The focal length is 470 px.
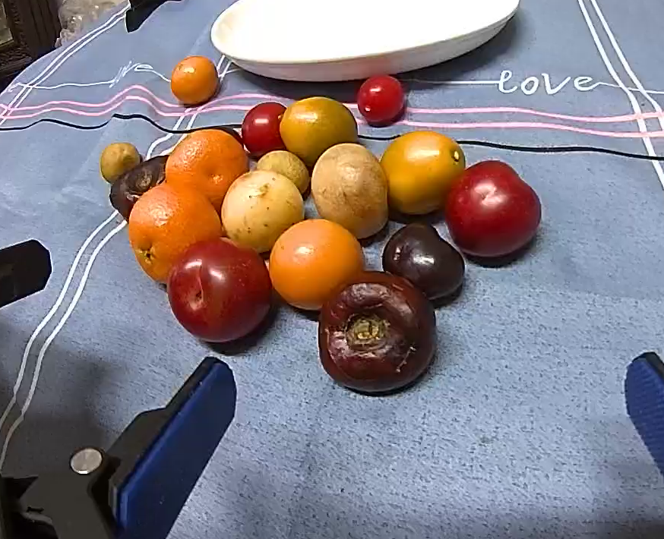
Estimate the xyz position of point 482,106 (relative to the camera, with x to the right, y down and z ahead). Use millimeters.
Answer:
(88, -98, 258)

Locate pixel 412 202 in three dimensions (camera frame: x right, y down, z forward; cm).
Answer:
(3.5, -2.9, 19.9)

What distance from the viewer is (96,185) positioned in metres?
0.287

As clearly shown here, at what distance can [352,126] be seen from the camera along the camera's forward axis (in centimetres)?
23.6

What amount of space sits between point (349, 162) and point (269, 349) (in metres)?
0.083

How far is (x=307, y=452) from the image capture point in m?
0.152

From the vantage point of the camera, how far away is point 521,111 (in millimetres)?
246

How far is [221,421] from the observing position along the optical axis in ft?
0.356

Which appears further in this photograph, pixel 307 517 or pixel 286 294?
pixel 286 294

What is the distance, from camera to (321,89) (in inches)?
11.95

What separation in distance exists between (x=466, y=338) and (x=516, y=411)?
0.113 ft

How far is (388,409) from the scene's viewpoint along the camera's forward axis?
15.6cm

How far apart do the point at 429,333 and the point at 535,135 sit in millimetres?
146

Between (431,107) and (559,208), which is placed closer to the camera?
(559,208)

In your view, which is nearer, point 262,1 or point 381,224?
point 381,224

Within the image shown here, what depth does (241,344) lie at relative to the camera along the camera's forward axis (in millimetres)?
186

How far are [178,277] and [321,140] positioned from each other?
0.338 feet

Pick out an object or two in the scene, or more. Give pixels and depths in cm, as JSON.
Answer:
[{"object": "empty white oval plate", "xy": [362, 19], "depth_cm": 37.3}]
